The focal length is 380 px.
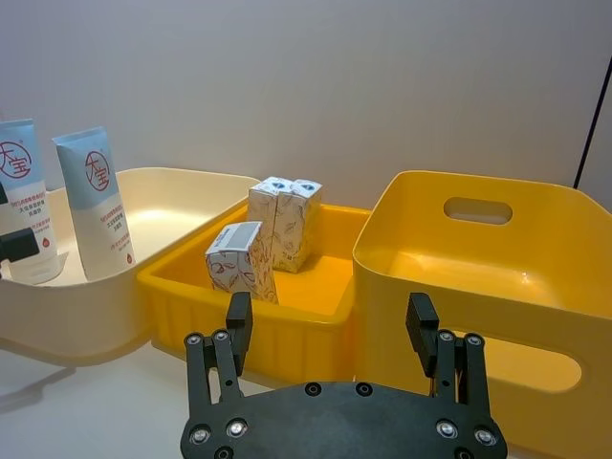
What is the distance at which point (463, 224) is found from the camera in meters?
0.477

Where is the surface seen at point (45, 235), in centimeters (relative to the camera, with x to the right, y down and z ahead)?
(-29.4, 0.7, 41.7)

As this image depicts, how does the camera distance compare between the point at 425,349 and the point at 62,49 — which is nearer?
the point at 425,349

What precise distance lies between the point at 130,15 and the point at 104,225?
1.222ft

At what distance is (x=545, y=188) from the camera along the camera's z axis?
1.422ft

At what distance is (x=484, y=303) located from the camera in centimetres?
20.5

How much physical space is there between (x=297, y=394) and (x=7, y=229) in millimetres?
413

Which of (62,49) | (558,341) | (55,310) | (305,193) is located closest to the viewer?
(558,341)

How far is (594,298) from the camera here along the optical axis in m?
0.329

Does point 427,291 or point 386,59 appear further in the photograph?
point 386,59

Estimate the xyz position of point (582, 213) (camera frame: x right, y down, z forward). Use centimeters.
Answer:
(28.9, -1.7, 39.1)

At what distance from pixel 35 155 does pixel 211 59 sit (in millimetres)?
258

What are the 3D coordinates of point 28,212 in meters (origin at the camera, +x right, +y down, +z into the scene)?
(-0.298, -0.018, 0.396)

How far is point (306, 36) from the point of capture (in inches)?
18.59

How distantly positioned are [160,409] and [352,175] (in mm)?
361

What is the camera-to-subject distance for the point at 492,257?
47.5cm

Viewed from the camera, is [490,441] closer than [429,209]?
Yes

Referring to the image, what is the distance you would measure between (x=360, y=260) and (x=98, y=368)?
0.233 metres

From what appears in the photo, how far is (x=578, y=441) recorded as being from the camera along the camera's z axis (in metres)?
0.230

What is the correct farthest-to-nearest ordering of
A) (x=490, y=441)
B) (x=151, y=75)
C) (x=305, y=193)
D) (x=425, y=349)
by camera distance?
(x=151, y=75), (x=305, y=193), (x=425, y=349), (x=490, y=441)

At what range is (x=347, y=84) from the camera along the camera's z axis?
18.73 inches

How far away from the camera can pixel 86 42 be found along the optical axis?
23.29 inches

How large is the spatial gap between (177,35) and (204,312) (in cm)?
43.4
